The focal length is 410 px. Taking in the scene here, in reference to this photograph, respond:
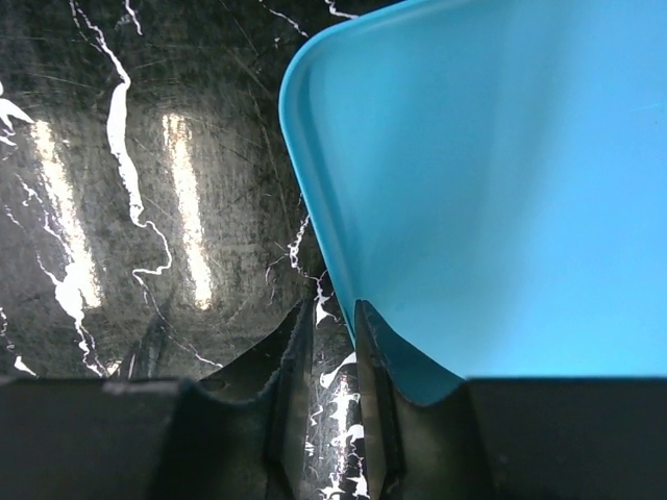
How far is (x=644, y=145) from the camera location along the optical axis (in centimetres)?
12.5

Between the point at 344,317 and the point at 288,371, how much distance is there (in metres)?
0.064

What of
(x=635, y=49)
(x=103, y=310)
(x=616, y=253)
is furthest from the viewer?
(x=103, y=310)

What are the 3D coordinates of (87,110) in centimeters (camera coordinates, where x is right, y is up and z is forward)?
(-8.2, 4.7, 13.1)

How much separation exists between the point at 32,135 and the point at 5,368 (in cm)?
11.5

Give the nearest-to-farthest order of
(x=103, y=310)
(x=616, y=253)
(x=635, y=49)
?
1. (x=635, y=49)
2. (x=616, y=253)
3. (x=103, y=310)

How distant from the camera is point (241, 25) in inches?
4.66

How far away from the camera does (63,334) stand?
0.174 metres

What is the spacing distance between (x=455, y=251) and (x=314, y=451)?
122 mm

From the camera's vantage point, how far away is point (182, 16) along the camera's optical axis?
0.118m

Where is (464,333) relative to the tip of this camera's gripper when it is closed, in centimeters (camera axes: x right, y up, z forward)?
(5.1, -1.2, 1.0)

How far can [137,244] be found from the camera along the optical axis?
0.499 feet

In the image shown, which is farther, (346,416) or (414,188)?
(346,416)

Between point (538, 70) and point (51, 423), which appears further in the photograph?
point (538, 70)

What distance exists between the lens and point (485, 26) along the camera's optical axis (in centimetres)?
11.4

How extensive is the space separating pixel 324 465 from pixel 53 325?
5.48 inches

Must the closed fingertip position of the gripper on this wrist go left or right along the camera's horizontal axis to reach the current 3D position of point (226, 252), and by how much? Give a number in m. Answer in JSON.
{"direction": "left", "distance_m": 0.039}

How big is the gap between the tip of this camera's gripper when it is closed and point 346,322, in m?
0.013

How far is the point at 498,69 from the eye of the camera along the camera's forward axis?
4.66 inches

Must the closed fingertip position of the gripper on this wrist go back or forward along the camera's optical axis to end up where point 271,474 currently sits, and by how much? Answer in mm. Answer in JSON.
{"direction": "back", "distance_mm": 70}

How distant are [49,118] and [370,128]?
106 mm

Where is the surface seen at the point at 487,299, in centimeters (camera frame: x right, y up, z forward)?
(5.6, -1.7, 15.2)

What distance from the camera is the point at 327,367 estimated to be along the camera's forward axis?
0.173m

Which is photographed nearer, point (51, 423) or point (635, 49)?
point (51, 423)

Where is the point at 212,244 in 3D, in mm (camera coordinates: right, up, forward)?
(-46, 4, 150)

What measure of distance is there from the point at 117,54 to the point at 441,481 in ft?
0.462

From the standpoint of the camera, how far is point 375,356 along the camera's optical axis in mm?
97
